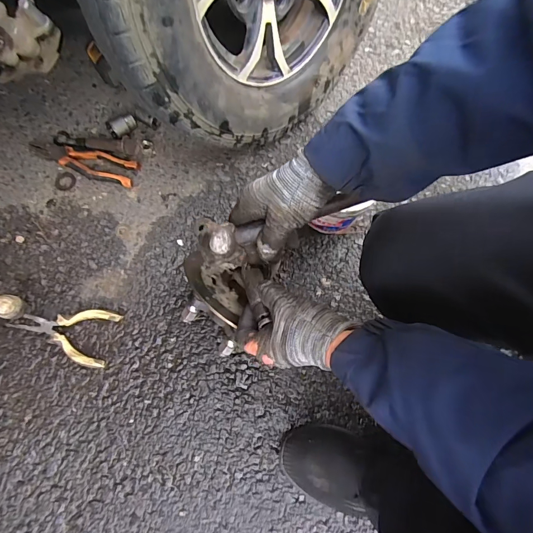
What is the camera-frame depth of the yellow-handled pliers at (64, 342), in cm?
54.2
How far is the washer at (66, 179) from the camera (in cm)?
62.3
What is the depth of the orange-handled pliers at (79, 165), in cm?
62.5
